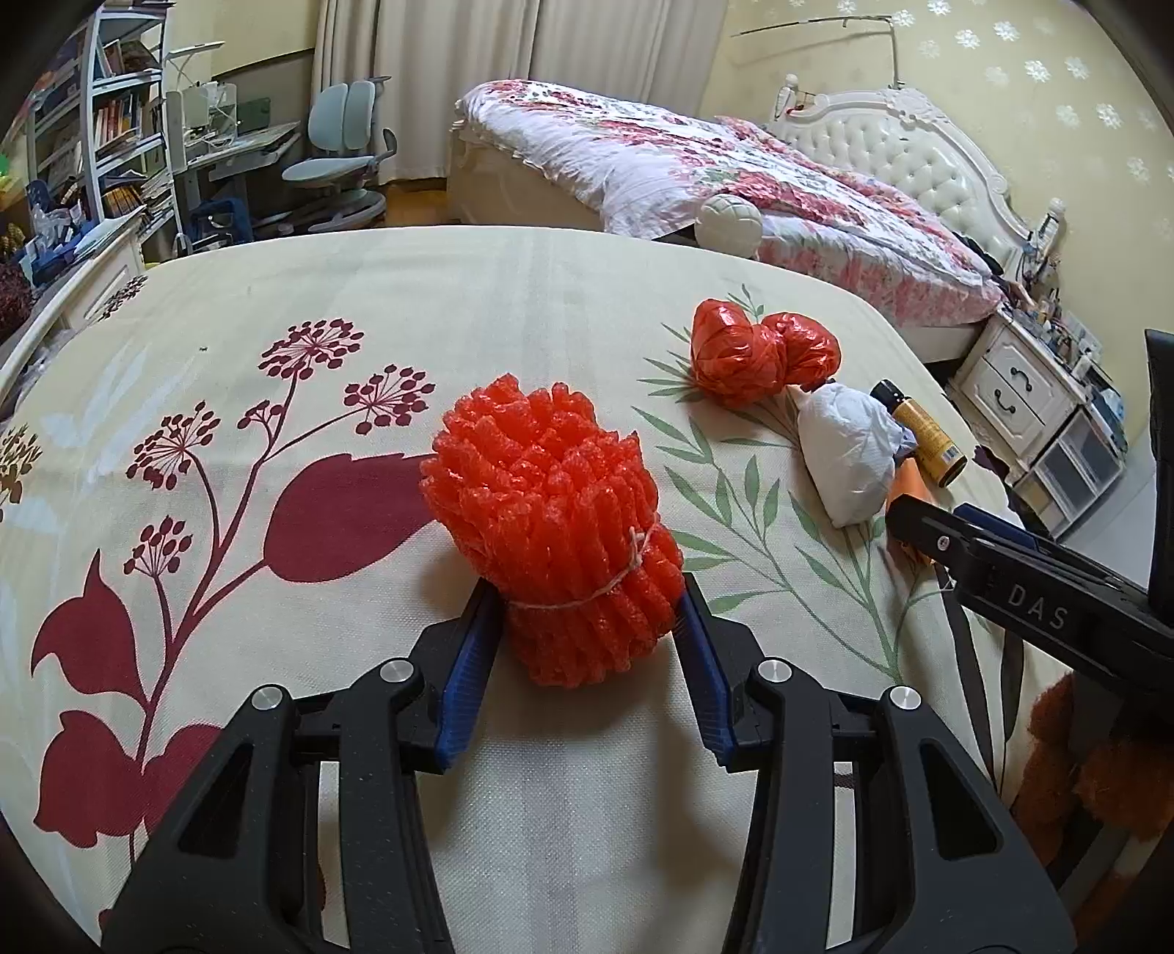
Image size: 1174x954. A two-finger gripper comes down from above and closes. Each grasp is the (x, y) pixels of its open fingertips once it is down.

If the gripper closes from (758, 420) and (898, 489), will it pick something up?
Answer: Yes

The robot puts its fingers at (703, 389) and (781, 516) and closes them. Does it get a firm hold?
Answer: No

